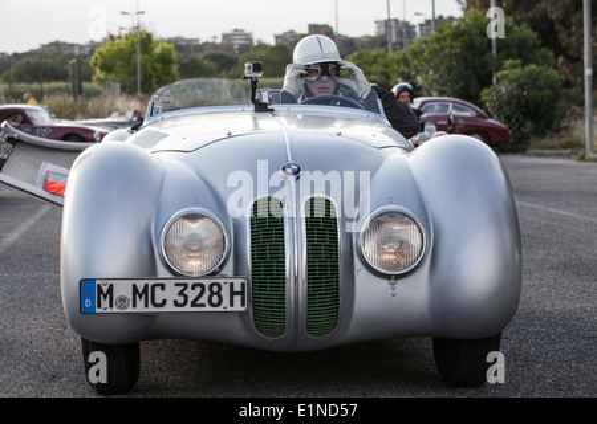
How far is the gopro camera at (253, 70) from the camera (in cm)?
639.8
